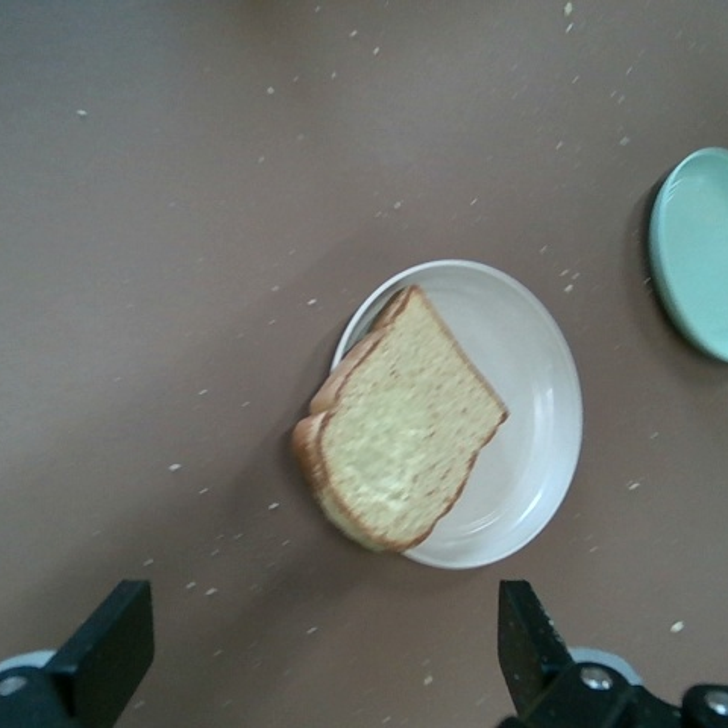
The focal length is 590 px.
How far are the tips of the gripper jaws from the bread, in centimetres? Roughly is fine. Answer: 18 cm.
